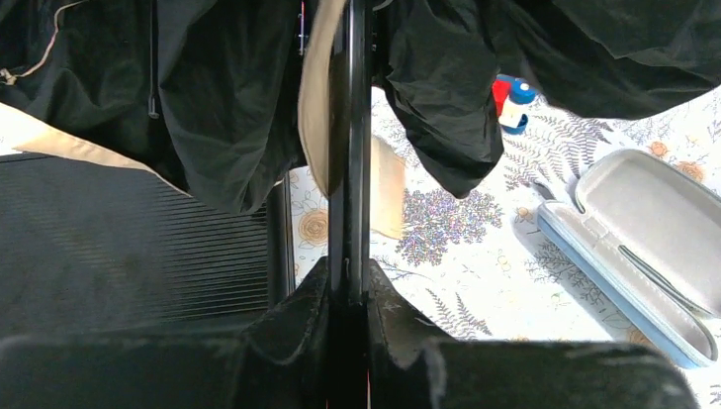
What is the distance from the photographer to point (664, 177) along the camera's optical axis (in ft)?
1.347

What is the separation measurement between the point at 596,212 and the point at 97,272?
47.2cm

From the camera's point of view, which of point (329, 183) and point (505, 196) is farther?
point (505, 196)

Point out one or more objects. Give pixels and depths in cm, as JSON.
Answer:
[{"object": "shaft", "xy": [349, 267], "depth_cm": 10.2}, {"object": "black underside", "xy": [230, 79], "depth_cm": 11.3}]

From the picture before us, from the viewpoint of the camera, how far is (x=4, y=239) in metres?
0.363

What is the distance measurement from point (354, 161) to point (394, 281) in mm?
322

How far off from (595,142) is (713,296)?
7.53 inches

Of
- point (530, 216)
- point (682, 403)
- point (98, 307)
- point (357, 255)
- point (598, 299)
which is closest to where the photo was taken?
point (682, 403)

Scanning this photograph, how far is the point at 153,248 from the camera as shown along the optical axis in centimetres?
35.6

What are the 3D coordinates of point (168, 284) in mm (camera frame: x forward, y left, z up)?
(340, 156, -65)

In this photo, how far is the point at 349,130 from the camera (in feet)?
0.322

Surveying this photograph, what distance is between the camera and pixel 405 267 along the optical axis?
0.414 m

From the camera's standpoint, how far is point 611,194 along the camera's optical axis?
0.434m

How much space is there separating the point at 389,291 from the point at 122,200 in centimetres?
35.3

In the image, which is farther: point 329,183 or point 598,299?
point 598,299

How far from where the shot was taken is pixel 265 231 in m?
0.362

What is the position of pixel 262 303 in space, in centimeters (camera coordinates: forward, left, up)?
(33.1, 7.7, -7.8)

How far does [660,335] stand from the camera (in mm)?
332
